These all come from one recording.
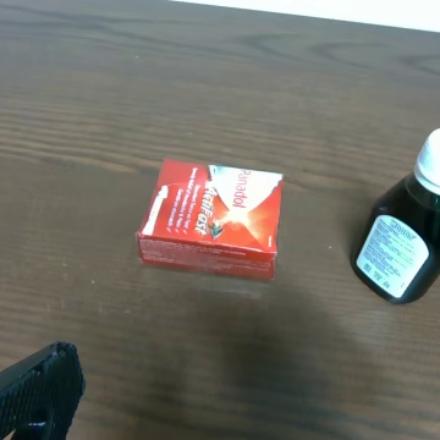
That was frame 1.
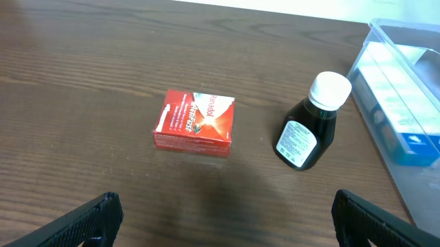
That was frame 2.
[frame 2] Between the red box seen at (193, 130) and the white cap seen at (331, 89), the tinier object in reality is the white cap.
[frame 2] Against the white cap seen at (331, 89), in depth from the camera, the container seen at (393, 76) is farther.
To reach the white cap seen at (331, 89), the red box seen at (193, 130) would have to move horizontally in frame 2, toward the right.
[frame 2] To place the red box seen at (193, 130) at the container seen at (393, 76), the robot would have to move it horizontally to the right in the image.
